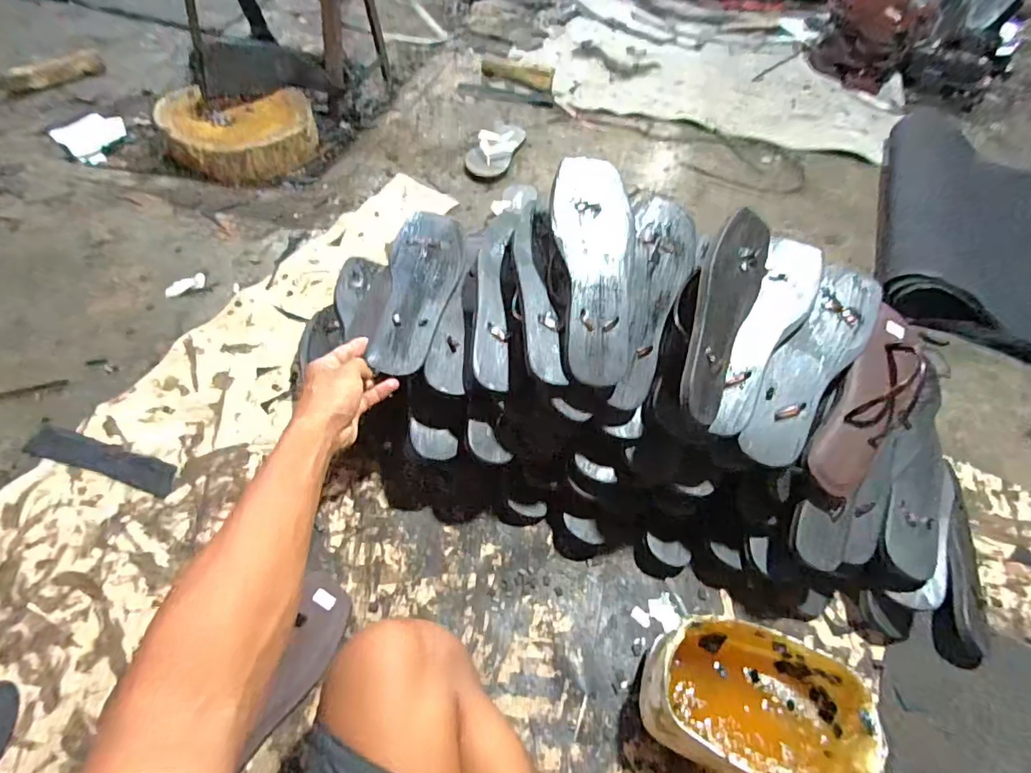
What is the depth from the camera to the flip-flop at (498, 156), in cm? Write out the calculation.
Opposite edges: (508, 124), (477, 178)
Real size across the line of sight ≈ 15.2 cm
Size in the image = √((508 - 477)² + (178 - 124)²) = 62 px
Focal length ≈ 510 px
Depth = focal length · real size / size in the image = 510 · 15.2 / 62 = 125.0 cm
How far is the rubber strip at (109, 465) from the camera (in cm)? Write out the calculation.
Opposite edges: (32, 436), (173, 483)
Real size across the line of sight ≈ 20.5 cm
Size in the image = √((173 - 32)² + (483 - 436)²) = 149 px
Depth = focal length · real size / size in the image = 510 · 20.5 / 149 = 70.2 cm
